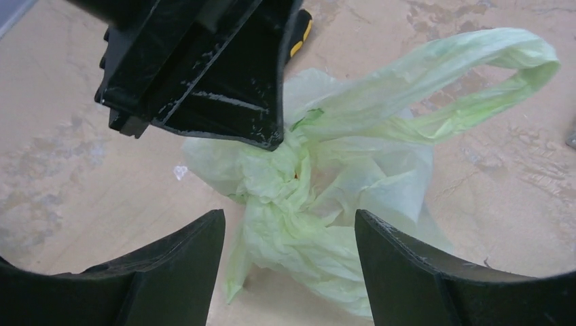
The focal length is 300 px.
Q1. Is the spot at pixel (536, 252) located more distant from the camera compared to the spot at pixel (180, 128)?
a) No
b) Yes
A1. b

Q2. Is the spot at pixel (9, 118) located more distant from the camera compared to the spot at pixel (429, 310)?
a) No
b) Yes
A2. b

Q3. Is the spot at pixel (491, 73) located more distant from the camera compared to the spot at pixel (407, 240)?
a) No
b) Yes
A3. b

Q4. Work out how far the spot at pixel (491, 56) is from the camera's viewpoint.
a) 24 centimetres
b) 12 centimetres
A4. b

Q5. Straight-line distance, the spot at pixel (407, 240) to the spot at pixel (491, 73)?
a) 69 centimetres
b) 35 centimetres
c) 269 centimetres
d) 136 centimetres
A5. b

Q6. Estimate, in the real 3D scene, the distance from the spot at pixel (180, 128) to the spot at pixel (429, 310).
a) 11 centimetres
b) 24 centimetres
A6. a

Q7. How far is the spot at pixel (536, 252) located from the spot at pixel (9, 118)?
a) 63 centimetres
b) 133 centimetres
c) 283 centimetres
A7. a

